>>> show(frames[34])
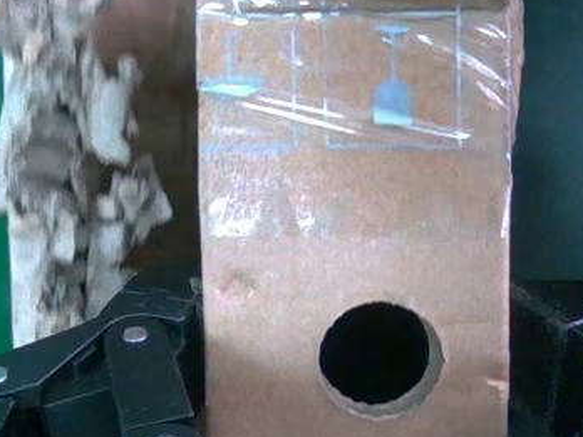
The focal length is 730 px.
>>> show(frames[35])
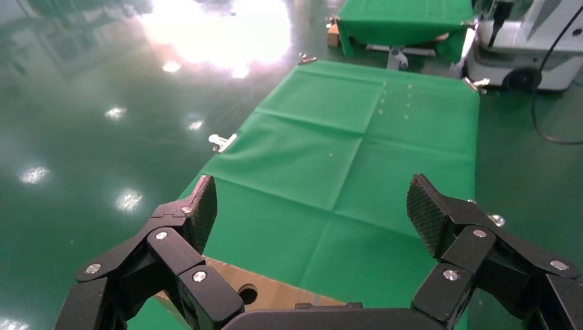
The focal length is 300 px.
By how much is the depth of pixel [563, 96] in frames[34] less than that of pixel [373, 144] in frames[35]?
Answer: 15.5 inches
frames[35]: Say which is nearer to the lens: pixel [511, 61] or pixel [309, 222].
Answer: pixel [309, 222]
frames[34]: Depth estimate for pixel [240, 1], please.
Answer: 5.1 inches
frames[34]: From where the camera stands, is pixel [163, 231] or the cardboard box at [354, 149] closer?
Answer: the cardboard box at [354, 149]
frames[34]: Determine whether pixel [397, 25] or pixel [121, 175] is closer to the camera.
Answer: pixel [397, 25]
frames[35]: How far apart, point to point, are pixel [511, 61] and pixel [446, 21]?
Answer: 32.2 inches
